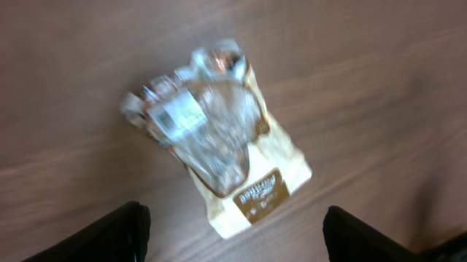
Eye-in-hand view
- How far do the arm's fingertips sit from the white barcode label at x=179, y=116?
(A) 9 cm
(B) 18 cm
- B
